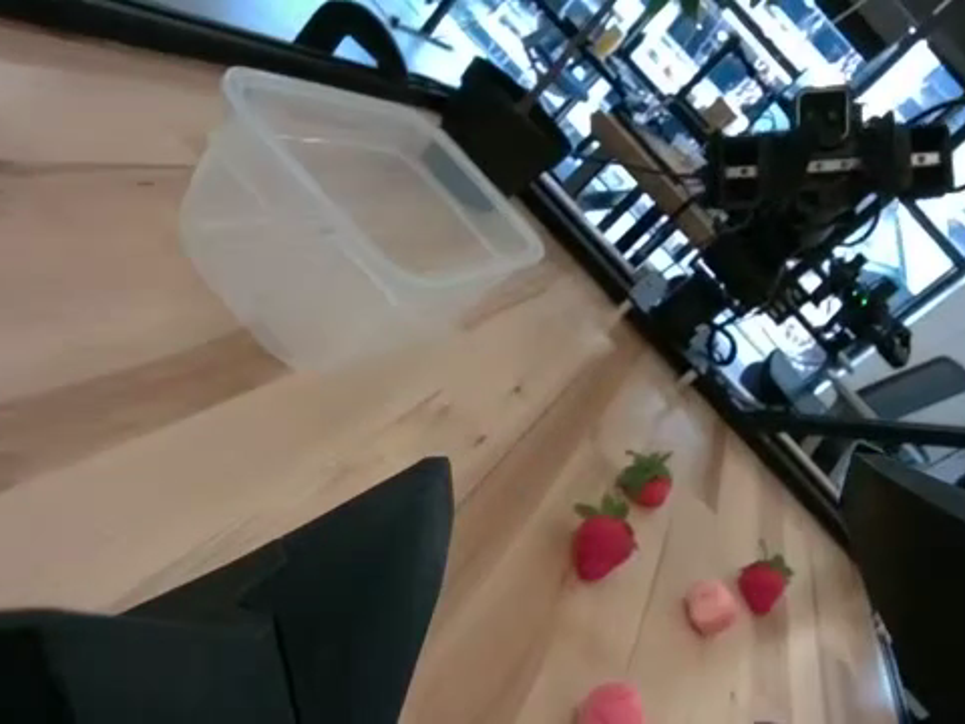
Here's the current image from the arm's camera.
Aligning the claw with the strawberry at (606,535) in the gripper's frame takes 0.2 cm to the right and 15.4 cm down.
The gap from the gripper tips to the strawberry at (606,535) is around 26.1 cm.
